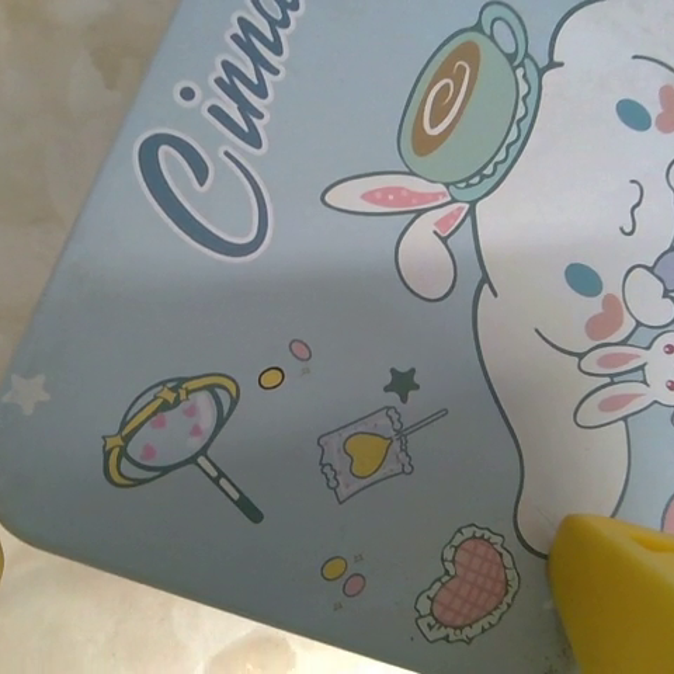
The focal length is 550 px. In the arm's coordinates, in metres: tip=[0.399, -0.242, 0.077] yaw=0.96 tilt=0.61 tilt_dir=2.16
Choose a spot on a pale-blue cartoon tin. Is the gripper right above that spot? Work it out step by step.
Pale-blue cartoon tin: pixel (253, 351)
Where the gripper would land: (276, 543)
Error right in the picture ≈ -0.006 m
Error up in the picture ≈ 0.033 m
Picture right, in the arm's axes = (cos(yaw), sin(yaw)) = (cos(0.96), sin(0.96)) = (0.574, 0.819)
Picture up, in the arm's axes = (-sin(yaw), cos(yaw)) = (-0.819, 0.574)
Move = error right * picture right + error up * picture up = -0.006 * (0.574, 0.819) + 0.033 * (-0.819, 0.574) = (-0.030, 0.014) m
Target = tip + move = (0.399, -0.242) + (-0.030, 0.014) = (0.369, -0.228) m
Distance to move = sqrt((-0.030)^2 + 0.014^2) = 0.033 m
Lined up (within 0.02 m)? 0.033 >= 0.02, so no
